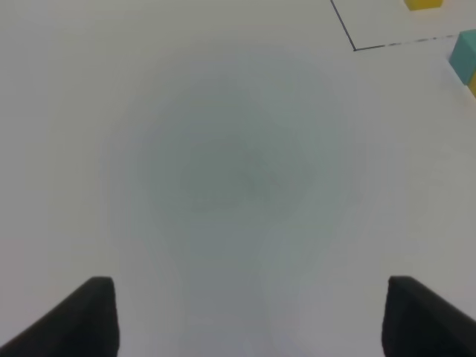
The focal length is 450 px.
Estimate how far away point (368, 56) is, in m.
0.512
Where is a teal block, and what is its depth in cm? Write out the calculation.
Location: (463, 56)
Edges: (462, 32), (462, 82)
Size in the image = 82 - 32 = 50 px
Actual size ≈ 5.3 cm
Depth = focal length * actual size / size in the image = 450 * 5.3 / 50 = 47.7 cm
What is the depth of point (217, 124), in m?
0.453
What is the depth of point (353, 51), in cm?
51.7
